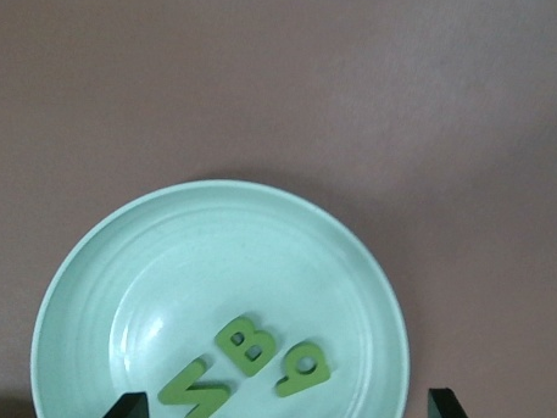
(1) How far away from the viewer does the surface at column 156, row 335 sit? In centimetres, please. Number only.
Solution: 27.3
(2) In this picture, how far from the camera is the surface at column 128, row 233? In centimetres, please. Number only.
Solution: 26.2
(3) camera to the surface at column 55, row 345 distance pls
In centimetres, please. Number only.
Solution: 26.0
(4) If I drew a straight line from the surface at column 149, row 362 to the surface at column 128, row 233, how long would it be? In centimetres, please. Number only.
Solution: 7.5
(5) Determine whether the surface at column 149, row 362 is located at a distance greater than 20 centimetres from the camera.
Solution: Yep
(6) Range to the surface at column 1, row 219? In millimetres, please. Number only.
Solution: 285
